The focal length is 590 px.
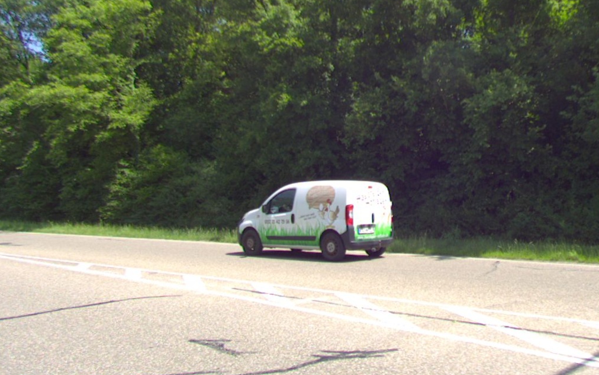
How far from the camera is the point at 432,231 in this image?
12.1m

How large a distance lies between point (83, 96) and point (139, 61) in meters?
7.15

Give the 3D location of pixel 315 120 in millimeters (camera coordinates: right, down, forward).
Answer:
(627, -2290, 20852)

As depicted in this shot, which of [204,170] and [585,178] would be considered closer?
[585,178]

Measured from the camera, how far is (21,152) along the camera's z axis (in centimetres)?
3756

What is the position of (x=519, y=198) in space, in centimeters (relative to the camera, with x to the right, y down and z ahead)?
(674, 33, 1727)

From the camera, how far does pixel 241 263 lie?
12.9 metres

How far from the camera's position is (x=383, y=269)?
1123 centimetres

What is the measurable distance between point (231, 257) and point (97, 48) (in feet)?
61.7

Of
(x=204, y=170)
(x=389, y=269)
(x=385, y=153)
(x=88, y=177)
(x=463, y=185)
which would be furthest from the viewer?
(x=88, y=177)

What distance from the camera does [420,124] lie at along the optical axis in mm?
19385

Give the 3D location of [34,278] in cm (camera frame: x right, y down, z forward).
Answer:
(-458, 155, 1136)

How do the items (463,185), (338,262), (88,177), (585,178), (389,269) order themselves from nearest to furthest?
(389,269) → (338,262) → (585,178) → (463,185) → (88,177)

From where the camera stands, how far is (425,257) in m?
12.5

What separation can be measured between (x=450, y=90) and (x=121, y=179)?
18.7m

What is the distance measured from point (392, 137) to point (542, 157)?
16.2 feet

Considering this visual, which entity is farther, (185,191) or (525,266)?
(185,191)

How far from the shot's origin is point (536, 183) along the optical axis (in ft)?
57.3

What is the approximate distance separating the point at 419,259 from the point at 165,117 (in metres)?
26.8

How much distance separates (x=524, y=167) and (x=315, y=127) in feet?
24.2

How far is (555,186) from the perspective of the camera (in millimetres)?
18309

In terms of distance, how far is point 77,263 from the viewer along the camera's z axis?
1367 cm
